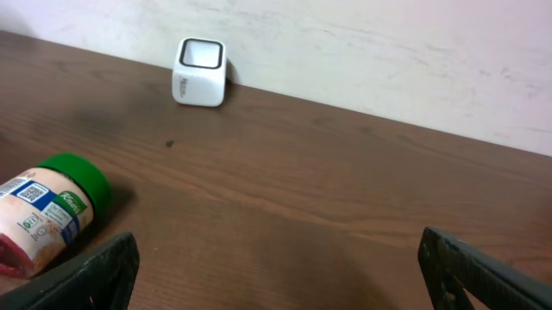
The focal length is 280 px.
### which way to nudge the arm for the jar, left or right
left

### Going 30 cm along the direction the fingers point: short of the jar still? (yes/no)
No.

